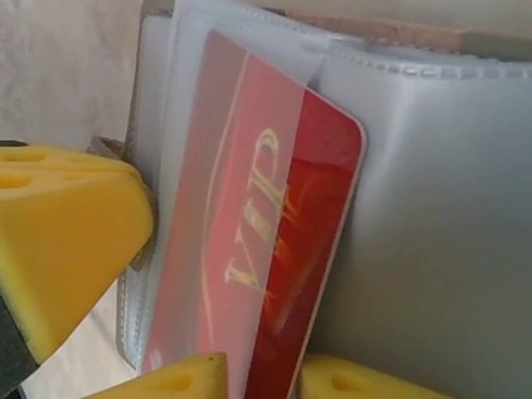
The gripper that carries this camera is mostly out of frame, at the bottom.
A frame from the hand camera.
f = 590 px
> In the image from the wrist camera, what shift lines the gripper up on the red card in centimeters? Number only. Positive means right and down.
0.2, -3.3
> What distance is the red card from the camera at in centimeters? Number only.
9.2
